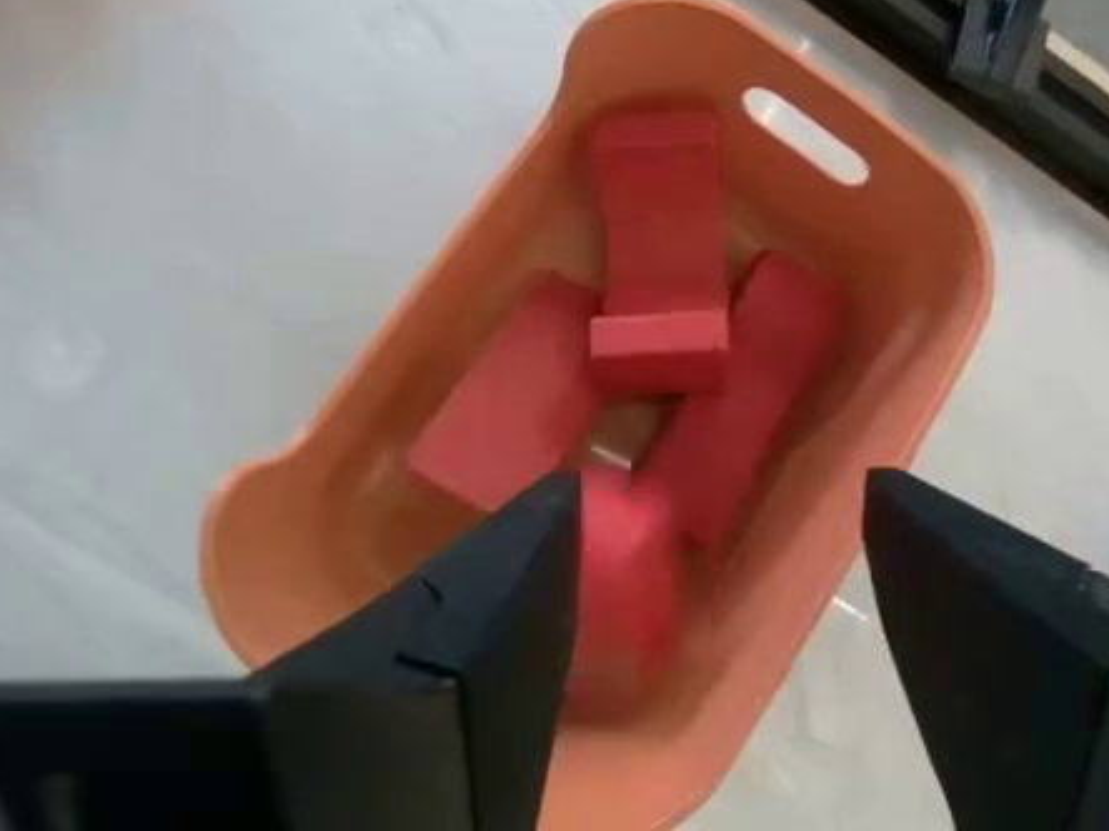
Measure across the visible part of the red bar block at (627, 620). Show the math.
True size ≈ 5.1 cm
Endpoints: (620, 710), (638, 490)
Size in the image = √((638 − 620)² + (710 − 490)²) = 221 px
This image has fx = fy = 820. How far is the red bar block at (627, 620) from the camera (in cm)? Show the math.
Depth = focal length × true size / size in the image = 820 × 5.1 / 221 = 18.9 cm
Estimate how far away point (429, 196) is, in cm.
21.4
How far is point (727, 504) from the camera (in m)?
0.198
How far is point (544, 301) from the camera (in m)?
0.198
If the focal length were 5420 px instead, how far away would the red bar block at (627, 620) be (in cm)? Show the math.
Depth = focal length × true size / size in the image = 5420 × 5.1 / 221 = 125.1 cm
